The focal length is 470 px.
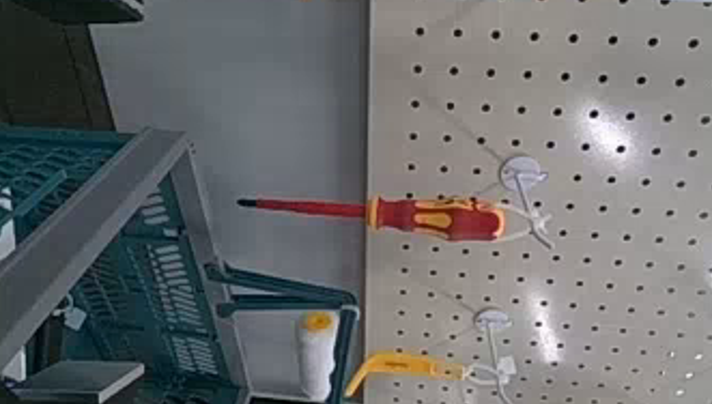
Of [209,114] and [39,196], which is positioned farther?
[209,114]

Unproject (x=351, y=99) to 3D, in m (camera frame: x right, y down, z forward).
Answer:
(-0.004, -0.093, 0.423)

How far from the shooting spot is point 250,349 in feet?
2.003

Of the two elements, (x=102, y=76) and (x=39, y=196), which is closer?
(x=39, y=196)

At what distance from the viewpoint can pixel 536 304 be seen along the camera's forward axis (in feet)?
1.557

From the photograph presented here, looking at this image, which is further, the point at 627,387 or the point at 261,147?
the point at 627,387

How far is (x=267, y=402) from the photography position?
0.659 m

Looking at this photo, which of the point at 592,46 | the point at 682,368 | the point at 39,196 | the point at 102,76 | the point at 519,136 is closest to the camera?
the point at 39,196

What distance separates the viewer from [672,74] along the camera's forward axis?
34.7cm

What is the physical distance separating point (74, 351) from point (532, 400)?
0.495m

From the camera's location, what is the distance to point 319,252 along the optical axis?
1.689 feet

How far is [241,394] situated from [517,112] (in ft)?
1.228

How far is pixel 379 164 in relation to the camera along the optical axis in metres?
0.421

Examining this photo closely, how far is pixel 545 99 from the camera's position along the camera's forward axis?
37.0 cm

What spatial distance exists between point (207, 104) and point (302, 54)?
0.354ft

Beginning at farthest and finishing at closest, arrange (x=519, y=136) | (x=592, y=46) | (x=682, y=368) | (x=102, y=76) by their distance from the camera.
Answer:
(x=682, y=368), (x=102, y=76), (x=519, y=136), (x=592, y=46)

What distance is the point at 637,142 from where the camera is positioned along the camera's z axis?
14.84 inches

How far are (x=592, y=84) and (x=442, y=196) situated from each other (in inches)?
6.09

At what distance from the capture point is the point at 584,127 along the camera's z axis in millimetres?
377

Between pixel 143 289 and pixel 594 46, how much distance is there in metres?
0.417

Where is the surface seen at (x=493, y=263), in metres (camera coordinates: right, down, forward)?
(0.136, 0.060, 0.456)

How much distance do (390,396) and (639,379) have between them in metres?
0.286

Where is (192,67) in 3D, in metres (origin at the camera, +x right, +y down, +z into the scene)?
(-0.150, -0.124, 0.432)
